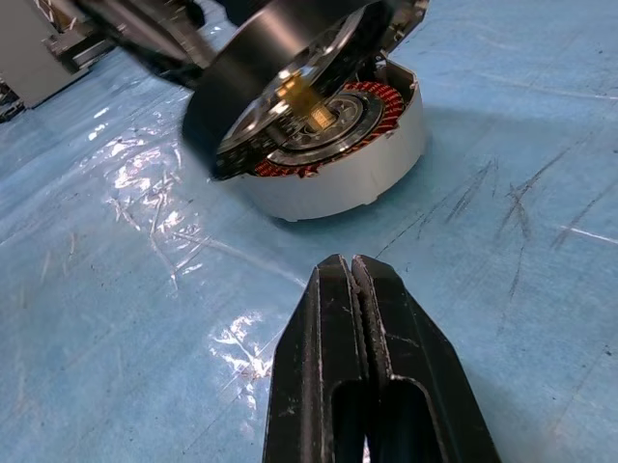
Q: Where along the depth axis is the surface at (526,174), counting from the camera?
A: 5.9 in
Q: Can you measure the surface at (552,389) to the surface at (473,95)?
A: 6.0 in
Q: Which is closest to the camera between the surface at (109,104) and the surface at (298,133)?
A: The surface at (298,133)
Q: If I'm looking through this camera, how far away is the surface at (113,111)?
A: 17.0 in
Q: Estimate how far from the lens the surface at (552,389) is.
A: 3.9 in
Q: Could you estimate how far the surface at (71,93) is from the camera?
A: 23.3 in
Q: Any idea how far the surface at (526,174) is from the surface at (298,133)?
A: 3.7 in
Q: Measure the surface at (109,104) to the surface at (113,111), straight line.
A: 1.4 in
